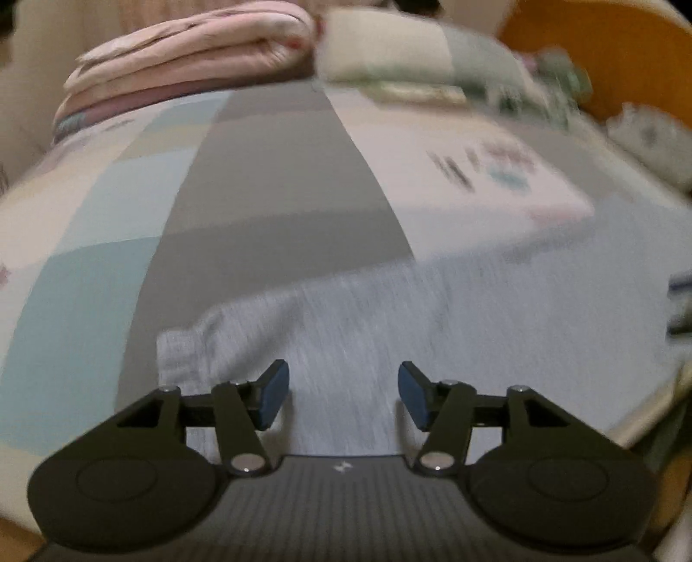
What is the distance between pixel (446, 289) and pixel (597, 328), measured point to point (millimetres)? ~148 millimetres
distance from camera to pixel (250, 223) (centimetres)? Around 27.6 centimetres.
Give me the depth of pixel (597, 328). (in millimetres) Pixel (597, 328) sits about 213 millimetres away.
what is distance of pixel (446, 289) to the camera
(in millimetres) Approximately 227 millimetres.
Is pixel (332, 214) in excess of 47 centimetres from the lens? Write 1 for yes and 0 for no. 0
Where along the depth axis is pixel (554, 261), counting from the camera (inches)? Estimated at 10.2 inches.
